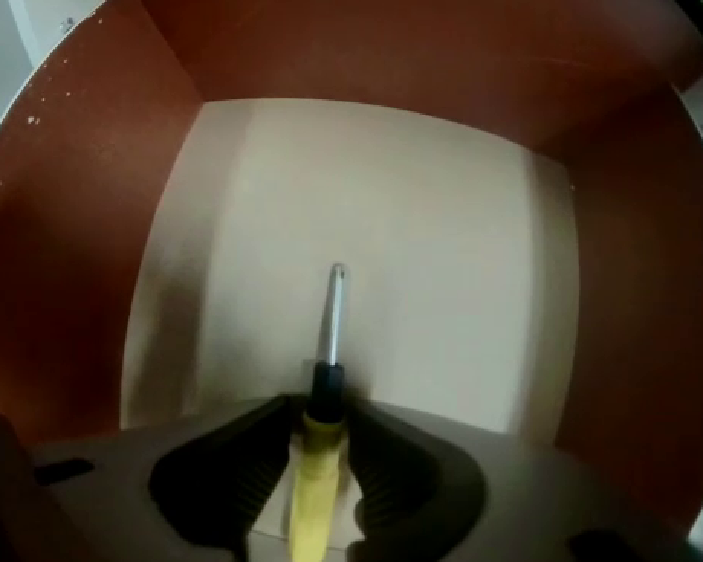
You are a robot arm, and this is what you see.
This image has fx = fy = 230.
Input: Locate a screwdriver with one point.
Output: (311, 487)
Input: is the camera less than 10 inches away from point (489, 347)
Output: yes
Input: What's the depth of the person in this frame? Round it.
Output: no person visible
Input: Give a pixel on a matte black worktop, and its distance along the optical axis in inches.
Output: not in this picture
